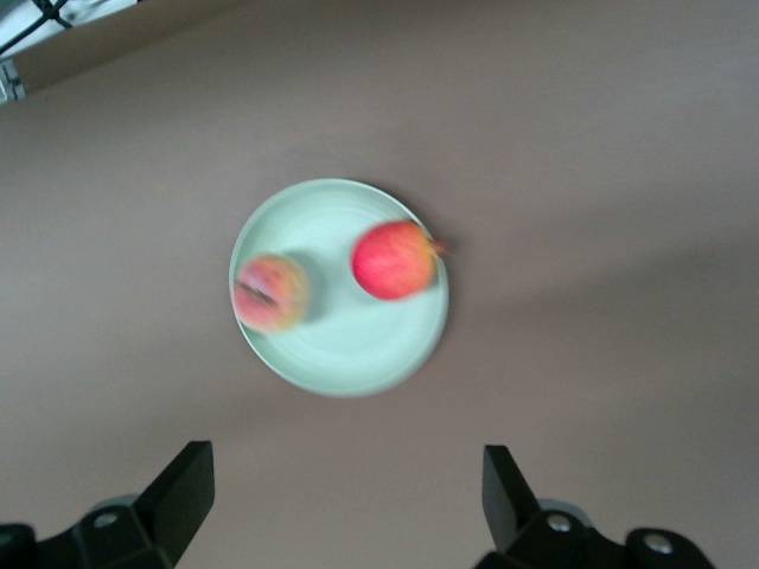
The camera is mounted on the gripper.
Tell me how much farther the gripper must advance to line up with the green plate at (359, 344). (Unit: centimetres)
33.4 centimetres.
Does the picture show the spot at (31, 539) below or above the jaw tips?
The spot at (31, 539) appears below the jaw tips in the picture.
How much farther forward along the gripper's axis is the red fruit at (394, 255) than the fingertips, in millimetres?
It's 251 millimetres.
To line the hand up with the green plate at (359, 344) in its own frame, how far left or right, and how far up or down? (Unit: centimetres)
You'd move 1.1 centimetres left and 4.2 centimetres down.
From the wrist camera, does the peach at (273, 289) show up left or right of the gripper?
Going by the photo, left.
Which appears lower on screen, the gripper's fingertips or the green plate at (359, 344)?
In the image, the gripper's fingertips appear lower than the green plate at (359, 344).
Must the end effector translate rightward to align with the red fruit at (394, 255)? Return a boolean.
true
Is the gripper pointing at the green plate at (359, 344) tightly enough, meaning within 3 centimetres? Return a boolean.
false
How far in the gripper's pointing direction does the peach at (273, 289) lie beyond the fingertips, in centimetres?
28.4 centimetres ahead.
